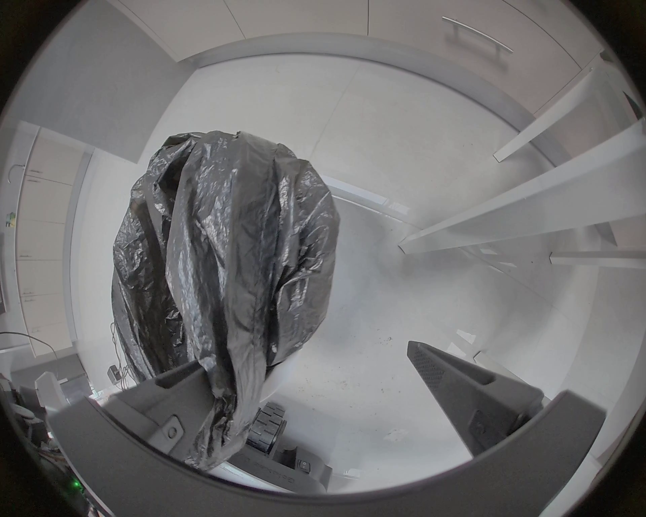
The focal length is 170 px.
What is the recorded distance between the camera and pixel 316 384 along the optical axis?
34.5cm

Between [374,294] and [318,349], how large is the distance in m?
0.16

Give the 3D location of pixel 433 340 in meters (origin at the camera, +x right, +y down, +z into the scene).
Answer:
(0.236, 0.173, 0.312)

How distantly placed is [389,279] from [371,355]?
0.544 feet

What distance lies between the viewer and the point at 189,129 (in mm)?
405

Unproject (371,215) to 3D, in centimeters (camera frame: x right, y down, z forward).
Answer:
(9.6, -8.4, 33.1)

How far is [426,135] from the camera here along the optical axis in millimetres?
310

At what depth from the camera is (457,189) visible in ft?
0.99

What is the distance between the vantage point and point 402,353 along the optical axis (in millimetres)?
322

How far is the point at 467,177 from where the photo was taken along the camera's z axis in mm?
298

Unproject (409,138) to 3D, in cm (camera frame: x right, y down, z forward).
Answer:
(19.2, -26.6, 31.6)

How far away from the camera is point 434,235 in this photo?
18.5 centimetres

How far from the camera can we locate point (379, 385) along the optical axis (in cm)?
32.7

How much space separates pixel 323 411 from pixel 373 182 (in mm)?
539

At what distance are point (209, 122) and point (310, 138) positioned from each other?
359 mm

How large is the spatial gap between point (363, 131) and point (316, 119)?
0.12 metres

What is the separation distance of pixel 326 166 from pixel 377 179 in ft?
0.35

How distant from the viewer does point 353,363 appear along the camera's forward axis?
0.34 meters
